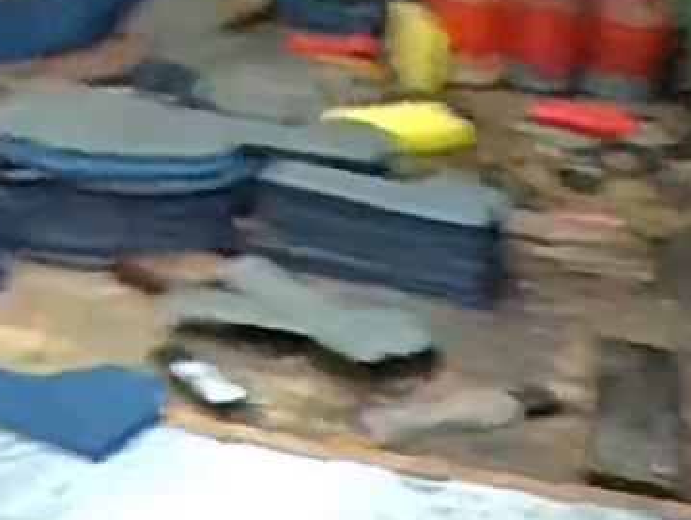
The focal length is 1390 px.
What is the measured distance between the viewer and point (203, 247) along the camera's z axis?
876 millimetres

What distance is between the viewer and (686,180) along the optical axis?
1.12 m

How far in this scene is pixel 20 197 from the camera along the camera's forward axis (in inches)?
33.47

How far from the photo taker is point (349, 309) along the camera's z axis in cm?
80.4

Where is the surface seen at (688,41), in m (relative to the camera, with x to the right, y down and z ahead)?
(0.322, -0.206, 1.297)

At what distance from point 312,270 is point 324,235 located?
0.083 feet

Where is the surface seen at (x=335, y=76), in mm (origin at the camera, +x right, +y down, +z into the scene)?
(-8, -160, 1229)

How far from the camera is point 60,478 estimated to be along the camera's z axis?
0.65 m

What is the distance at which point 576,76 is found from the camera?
1293 mm

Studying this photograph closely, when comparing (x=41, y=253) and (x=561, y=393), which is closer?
(x=561, y=393)

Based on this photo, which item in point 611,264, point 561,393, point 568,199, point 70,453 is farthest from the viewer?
point 568,199

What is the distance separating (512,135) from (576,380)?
41.5 centimetres

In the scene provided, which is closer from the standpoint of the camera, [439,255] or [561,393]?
[561,393]

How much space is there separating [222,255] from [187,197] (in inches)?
1.68

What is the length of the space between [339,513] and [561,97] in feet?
2.21

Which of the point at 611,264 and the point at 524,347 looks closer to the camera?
the point at 524,347

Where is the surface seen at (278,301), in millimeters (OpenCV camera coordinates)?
(-39, 24, 807)

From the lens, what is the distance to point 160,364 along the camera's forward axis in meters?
0.77

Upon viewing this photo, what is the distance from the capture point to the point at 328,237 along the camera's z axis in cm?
87.8

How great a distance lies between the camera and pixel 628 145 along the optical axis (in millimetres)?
1171

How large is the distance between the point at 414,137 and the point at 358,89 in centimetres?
10.7

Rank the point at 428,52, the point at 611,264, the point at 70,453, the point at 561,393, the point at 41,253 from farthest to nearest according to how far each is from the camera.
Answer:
1. the point at 428,52
2. the point at 611,264
3. the point at 41,253
4. the point at 561,393
5. the point at 70,453

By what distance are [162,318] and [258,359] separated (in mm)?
73
